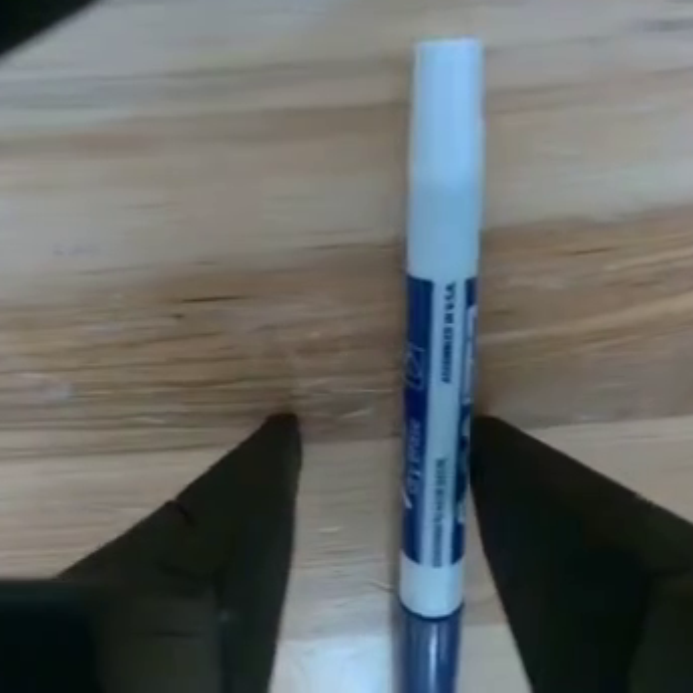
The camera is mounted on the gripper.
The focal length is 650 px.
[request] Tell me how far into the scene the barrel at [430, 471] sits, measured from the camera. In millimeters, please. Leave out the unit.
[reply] 98
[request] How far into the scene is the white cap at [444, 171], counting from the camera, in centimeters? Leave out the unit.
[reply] 8.3
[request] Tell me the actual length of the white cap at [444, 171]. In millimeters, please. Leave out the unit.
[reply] 30
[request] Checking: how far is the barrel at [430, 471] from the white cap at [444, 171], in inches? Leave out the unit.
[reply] 1.7
